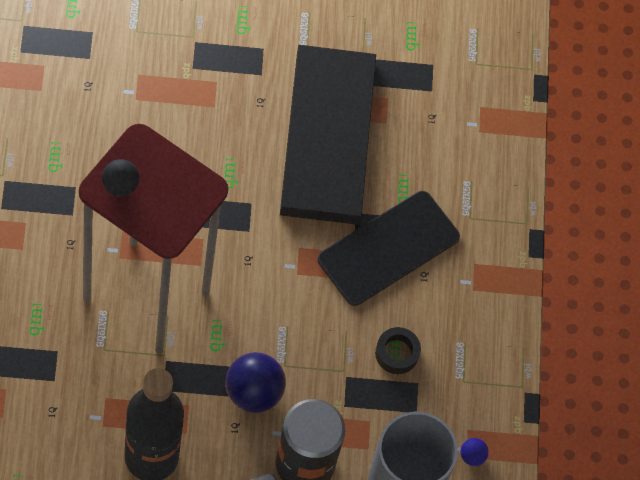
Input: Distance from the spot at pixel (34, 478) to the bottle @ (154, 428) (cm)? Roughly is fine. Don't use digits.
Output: Twenty centimetres
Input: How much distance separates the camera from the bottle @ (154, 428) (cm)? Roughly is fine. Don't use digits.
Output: Two hundred sixty-four centimetres
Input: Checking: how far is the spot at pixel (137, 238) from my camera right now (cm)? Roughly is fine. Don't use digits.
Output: Two hundred fifty-nine centimetres
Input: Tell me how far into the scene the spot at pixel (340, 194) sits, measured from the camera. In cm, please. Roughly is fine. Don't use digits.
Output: Two hundred ninety-two centimetres
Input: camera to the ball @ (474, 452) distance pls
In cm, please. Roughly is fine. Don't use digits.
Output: Two hundred eighty centimetres
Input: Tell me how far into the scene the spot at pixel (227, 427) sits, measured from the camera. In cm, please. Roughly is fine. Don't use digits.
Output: Two hundred eighty-two centimetres
